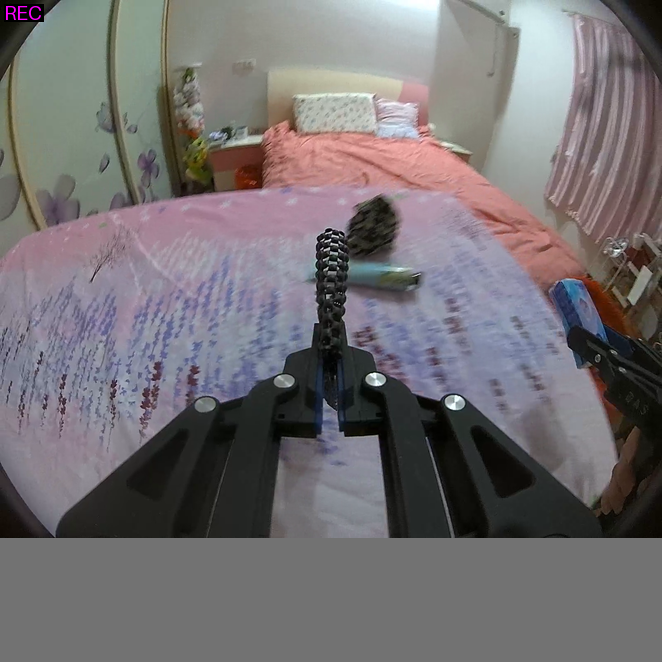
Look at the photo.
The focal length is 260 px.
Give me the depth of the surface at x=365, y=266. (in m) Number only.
0.256
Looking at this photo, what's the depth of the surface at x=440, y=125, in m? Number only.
2.185
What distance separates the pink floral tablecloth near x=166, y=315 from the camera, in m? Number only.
0.211
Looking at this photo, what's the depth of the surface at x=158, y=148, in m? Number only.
1.474
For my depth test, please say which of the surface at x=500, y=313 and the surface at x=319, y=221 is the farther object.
surface at x=319, y=221
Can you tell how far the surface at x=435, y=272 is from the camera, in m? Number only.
0.284
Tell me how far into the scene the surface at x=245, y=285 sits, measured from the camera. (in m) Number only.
0.250
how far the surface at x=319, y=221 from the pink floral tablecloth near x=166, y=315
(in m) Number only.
0.230
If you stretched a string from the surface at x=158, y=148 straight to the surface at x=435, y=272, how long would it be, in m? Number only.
2.108
